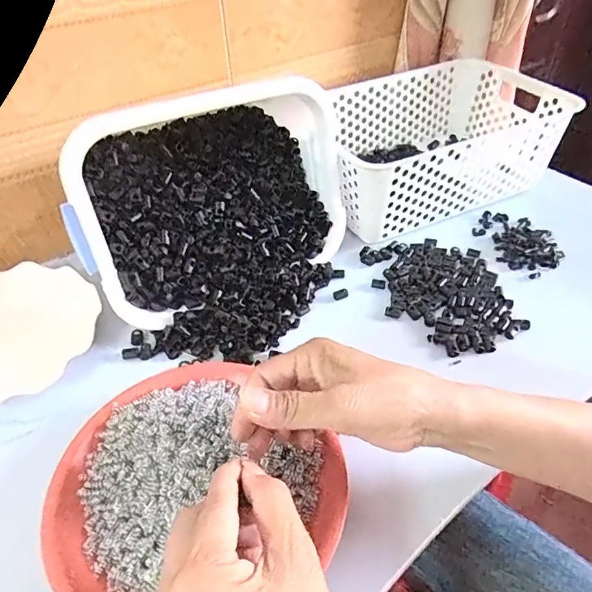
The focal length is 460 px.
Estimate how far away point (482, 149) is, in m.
0.545
